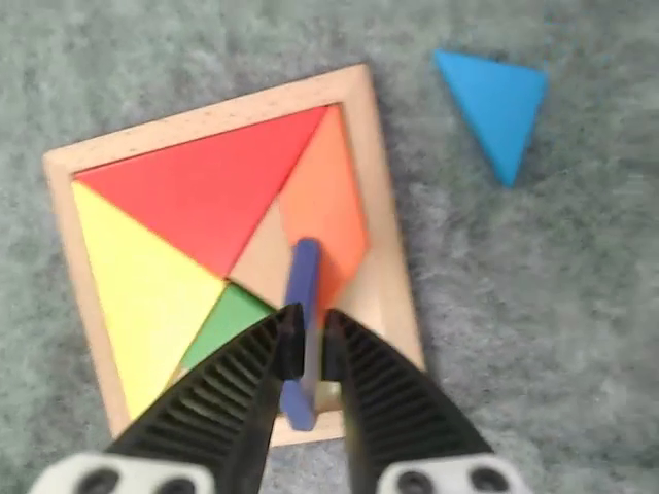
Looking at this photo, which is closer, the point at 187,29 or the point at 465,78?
the point at 465,78

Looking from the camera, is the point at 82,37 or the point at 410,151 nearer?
the point at 410,151

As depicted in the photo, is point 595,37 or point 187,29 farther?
point 187,29

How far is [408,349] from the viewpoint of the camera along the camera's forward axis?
0.157 meters

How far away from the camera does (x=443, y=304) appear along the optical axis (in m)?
0.162

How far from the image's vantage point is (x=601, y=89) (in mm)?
145

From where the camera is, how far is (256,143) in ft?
0.518

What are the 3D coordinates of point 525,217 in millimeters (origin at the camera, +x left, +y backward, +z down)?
(-66, -153, -8)

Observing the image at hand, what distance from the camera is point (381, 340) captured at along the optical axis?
111mm

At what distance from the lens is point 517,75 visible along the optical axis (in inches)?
5.54

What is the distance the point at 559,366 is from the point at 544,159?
0.069 m

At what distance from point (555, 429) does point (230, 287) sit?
0.396ft

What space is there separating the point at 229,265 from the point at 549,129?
115 millimetres

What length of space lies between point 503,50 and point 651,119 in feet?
0.162

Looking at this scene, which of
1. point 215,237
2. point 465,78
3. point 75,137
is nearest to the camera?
point 465,78

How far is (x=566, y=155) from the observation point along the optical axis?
0.149 m

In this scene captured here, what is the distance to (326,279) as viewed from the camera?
0.159 m

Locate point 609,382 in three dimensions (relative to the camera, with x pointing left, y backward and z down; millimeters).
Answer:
(-93, -153, 46)

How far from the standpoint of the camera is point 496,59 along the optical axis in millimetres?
150

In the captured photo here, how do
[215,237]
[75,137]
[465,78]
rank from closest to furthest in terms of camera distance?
[465,78], [215,237], [75,137]

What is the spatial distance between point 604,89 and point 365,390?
4.74 inches

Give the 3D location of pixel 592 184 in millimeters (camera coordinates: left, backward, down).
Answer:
(-85, -148, -18)

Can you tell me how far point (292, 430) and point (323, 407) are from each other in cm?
1.5
